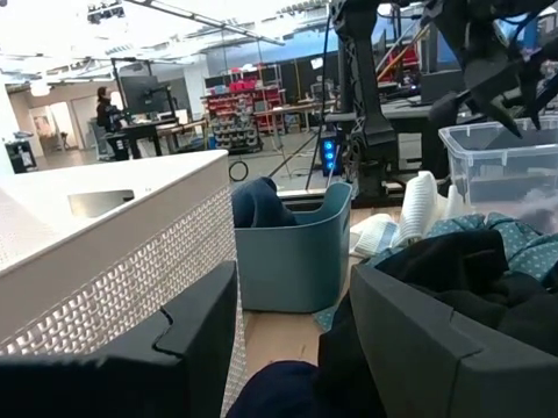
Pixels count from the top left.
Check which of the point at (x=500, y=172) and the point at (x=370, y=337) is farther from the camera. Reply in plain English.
Given the point at (x=500, y=172) and the point at (x=370, y=337), the farther one from the lens is the point at (x=500, y=172).
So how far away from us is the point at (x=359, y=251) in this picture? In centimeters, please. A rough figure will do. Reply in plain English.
From the look of it, the point at (x=359, y=251) is 54 centimetres from the camera.
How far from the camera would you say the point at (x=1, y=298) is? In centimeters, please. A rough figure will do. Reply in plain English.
The camera is separated from the point at (x=1, y=298) by 12 centimetres.
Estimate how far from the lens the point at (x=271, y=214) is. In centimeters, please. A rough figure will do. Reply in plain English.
The point at (x=271, y=214) is at a depth of 47 centimetres.
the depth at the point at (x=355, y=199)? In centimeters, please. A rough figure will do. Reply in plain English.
Along the camera's viewing axis, the point at (x=355, y=199) is 77 centimetres out.
